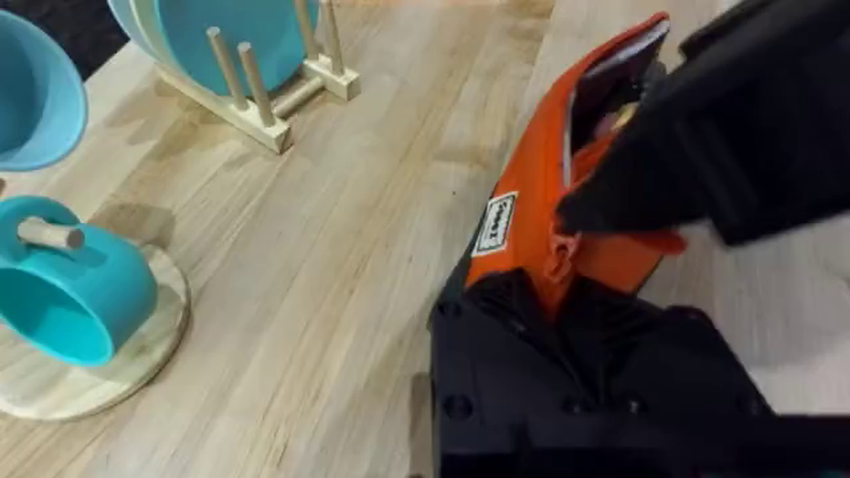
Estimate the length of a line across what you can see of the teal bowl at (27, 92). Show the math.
True span ≈ 5.1 cm
Opposite edges: (43, 31), (43, 167)
Apparent span = 167 - 31 = 136 px
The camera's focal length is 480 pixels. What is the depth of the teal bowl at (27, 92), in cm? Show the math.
Distance = focal length * true span / apparent span = 480 * 5.1 / 136 = 18.0 cm
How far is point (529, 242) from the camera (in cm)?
19.2
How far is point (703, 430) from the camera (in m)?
0.102
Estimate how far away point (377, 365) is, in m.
0.249
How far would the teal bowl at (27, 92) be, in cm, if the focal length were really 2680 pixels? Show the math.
Distance = focal length * true span / apparent span = 2680 * 5.1 / 136 = 100.5 cm
